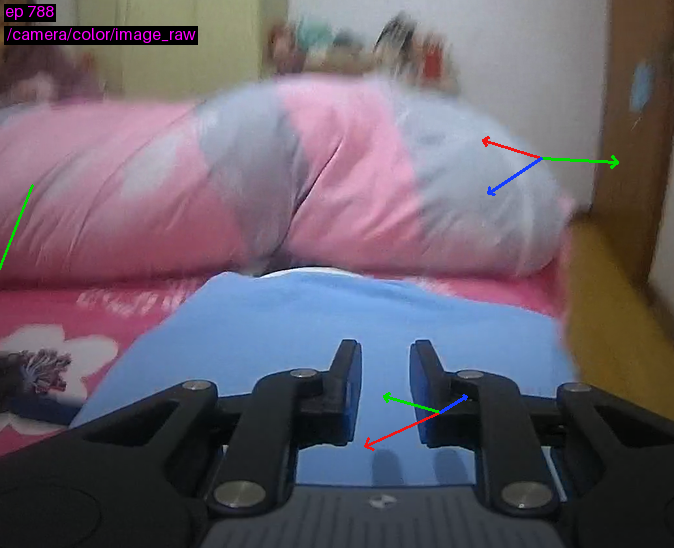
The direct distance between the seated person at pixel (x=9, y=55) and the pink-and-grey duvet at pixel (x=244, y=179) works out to 36.5 inches.
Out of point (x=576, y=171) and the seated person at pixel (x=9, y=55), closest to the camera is the seated person at pixel (x=9, y=55).
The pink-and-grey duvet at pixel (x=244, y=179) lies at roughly 25.1 inches from the camera.
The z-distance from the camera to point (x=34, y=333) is 24.0 inches.
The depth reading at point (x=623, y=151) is 71.5 inches.
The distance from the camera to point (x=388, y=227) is 26.0 inches.
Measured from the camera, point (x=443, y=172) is 25.7 inches away.
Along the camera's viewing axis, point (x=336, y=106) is 26.2 inches out.
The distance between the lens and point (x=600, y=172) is 84.4 inches.
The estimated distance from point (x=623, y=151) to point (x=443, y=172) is 64.8 inches.
